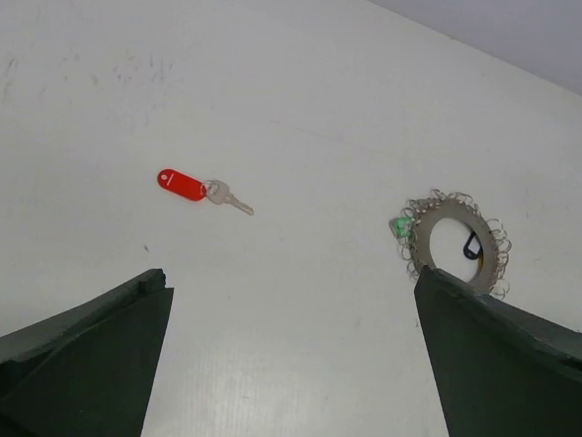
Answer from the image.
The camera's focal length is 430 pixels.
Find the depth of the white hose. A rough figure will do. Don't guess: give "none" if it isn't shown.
none
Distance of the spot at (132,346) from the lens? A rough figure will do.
0.11 meters.
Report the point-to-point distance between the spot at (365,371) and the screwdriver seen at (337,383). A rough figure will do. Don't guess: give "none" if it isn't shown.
none
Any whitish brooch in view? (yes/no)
No.
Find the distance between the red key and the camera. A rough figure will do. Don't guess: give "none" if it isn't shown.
0.43 meters.
